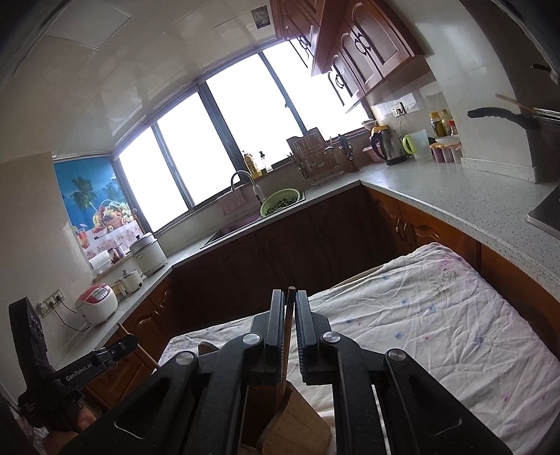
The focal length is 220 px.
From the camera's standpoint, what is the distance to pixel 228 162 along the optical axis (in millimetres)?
1903

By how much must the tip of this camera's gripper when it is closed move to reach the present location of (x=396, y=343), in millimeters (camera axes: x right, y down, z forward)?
(166, 117, 134)

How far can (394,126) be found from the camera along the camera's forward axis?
4.417 feet

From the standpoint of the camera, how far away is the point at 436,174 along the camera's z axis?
2.164 feet

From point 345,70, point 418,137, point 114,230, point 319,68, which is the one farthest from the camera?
point 114,230

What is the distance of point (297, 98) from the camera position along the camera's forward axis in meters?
1.661

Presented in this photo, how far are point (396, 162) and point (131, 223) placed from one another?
8.263 feet

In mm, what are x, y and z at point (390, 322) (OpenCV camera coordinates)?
(174, 135, 305)

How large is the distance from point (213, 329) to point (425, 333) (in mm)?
490

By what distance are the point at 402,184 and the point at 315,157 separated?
0.872 metres

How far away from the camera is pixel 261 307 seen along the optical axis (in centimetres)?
151.3

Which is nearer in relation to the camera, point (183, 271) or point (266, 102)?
point (183, 271)

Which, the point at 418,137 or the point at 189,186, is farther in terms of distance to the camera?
the point at 189,186

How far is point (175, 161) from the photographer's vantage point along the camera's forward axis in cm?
191.8

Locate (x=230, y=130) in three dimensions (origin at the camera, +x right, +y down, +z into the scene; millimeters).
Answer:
(-508, -1032, 1795)

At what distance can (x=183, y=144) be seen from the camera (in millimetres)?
1858

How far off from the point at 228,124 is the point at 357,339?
6.684 ft

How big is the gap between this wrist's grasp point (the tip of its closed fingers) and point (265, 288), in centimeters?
136.1

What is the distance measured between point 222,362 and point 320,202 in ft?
3.947

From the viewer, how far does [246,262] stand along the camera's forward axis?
138.6 cm

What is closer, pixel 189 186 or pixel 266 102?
pixel 266 102

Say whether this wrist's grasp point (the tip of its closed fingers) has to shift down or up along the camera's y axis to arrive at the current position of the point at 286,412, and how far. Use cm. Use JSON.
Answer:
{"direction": "down", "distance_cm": 9.9}

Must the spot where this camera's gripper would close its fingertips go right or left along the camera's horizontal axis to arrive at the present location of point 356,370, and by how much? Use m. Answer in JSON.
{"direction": "right", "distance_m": 0.022}

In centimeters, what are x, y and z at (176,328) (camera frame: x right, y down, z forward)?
(-72.7, 58.9, 123.1)

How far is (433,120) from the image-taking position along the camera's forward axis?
79.5 cm

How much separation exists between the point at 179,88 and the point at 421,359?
2.495 m

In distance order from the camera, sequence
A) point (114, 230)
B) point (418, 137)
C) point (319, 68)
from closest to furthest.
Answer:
point (418, 137)
point (319, 68)
point (114, 230)
